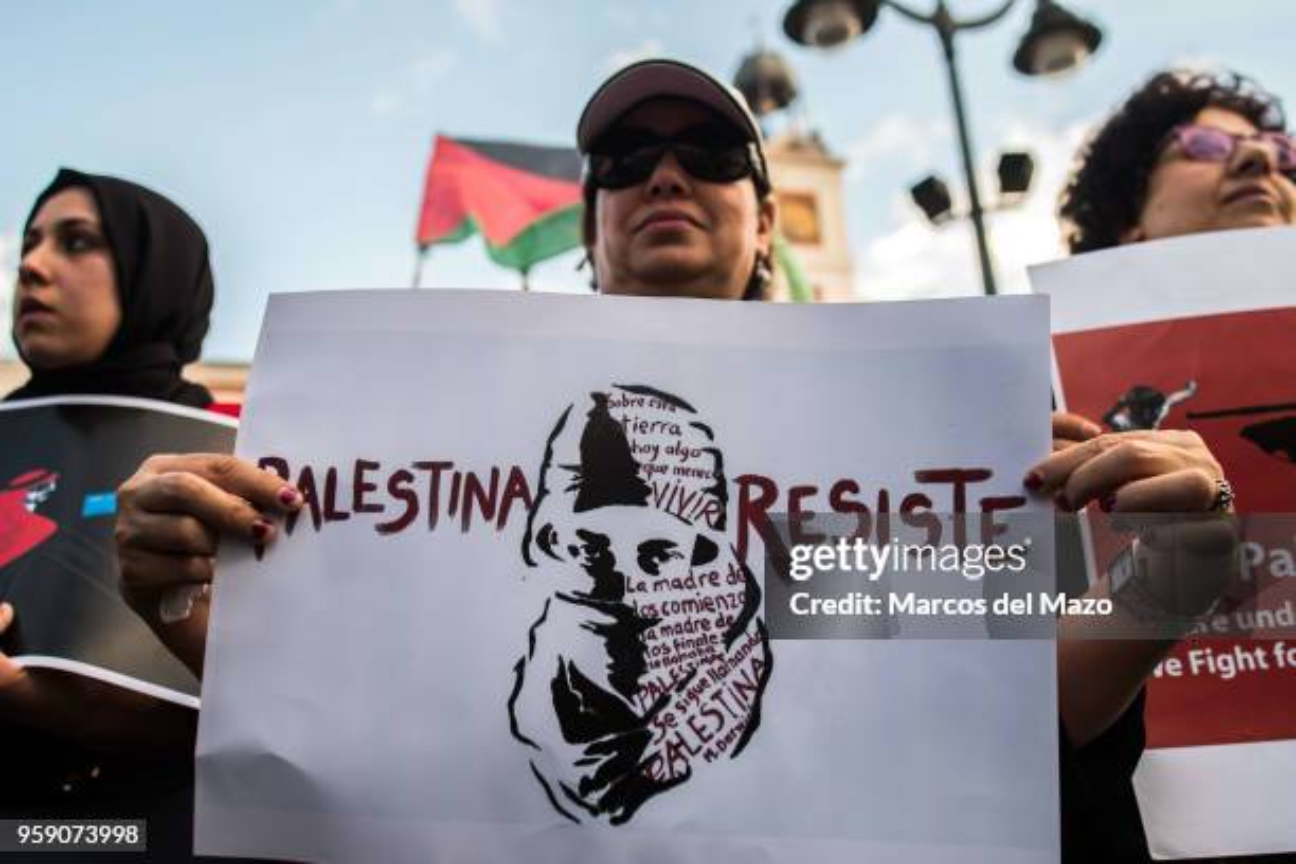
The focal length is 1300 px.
Operator: Camera distance of the dark sunglasses seen at 687,151? A rough figure will do. Answer in a sentence.
Robot: The dark sunglasses seen at 687,151 appear at a camera distance of 44 inches.
Operator: Give me the depth of the palestinian flag seen at 502,200. A rough figure will do. Answer in a sentence.
Robot: The depth of the palestinian flag seen at 502,200 is 186 inches.
Operator: please estimate depth for the spot at 1006,394
A rough figure will do. Answer in a sentence.
Robot: The spot at 1006,394 lies at roughly 33 inches from the camera.
Operator: how far apart the dark sunglasses seen at 687,151 and the palestinian flag seen at 502,200
A rough figure will do. Answer in a sentence.
Robot: Measured in 3D, the distance from the dark sunglasses seen at 687,151 to the palestinian flag seen at 502,200 is 146 inches.
Operator: What's the 3D distance the spot at 981,462 to the spot at 386,401? A rough figure will do. Answer in a sentence.
Robot: The distance of the spot at 981,462 from the spot at 386,401 is about 15 inches.
Operator: If I'm looking through this camera, how far away is the spot at 1246,674? A rough figure will do. Answer in a sentence.
Robot: By my estimate, the spot at 1246,674 is 34 inches from the camera.
Operator: What distance separates the spot at 386,401 from the camera? A rough figure will do. Answer in a sentence.
Robot: The spot at 386,401 lies at roughly 33 inches from the camera.
Operator: What is the depth value of the spot at 981,462? A rough figure will do. Answer in a sentence.
Robot: Measured from the camera, the spot at 981,462 is 32 inches away.
